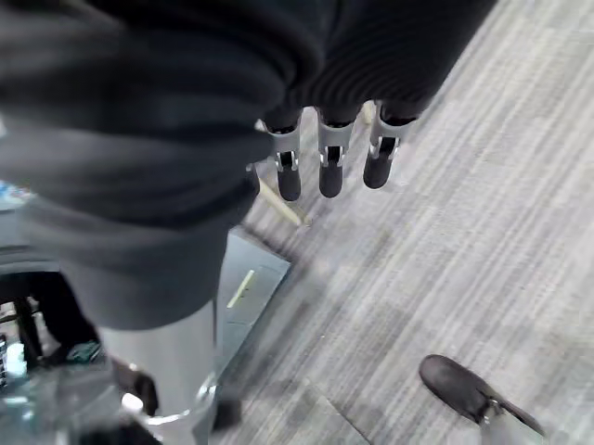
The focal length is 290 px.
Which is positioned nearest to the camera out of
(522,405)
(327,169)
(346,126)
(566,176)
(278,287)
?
(346,126)

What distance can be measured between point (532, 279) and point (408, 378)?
0.959 feet

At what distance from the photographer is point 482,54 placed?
725 millimetres

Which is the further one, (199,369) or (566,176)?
(566,176)

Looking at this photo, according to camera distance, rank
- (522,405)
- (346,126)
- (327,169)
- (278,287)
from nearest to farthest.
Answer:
(346,126), (327,169), (522,405), (278,287)

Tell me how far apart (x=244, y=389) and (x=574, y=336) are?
0.670m

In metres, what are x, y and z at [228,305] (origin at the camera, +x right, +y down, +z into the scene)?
(-0.120, 0.152, 0.647)

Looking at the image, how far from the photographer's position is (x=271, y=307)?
77.1 cm

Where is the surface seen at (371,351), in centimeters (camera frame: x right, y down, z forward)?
(18.8, 24.5, 62.4)

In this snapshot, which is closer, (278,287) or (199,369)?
(199,369)

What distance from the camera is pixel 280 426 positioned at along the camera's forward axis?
0.664m

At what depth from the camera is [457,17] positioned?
62 millimetres

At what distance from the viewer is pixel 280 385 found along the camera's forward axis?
69.3 centimetres

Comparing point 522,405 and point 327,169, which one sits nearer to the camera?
point 327,169

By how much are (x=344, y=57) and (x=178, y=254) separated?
0.060 metres

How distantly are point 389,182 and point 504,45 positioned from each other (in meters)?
0.424

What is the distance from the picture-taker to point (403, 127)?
12.8 cm

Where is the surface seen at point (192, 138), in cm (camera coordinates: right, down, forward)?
(-1.6, -1.7, 5.2)

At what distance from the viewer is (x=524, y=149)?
1.995 feet

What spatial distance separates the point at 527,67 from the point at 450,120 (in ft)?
0.632

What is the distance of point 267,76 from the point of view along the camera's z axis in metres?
0.057

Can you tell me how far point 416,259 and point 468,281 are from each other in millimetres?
103

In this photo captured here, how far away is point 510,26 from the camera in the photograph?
0.712 metres
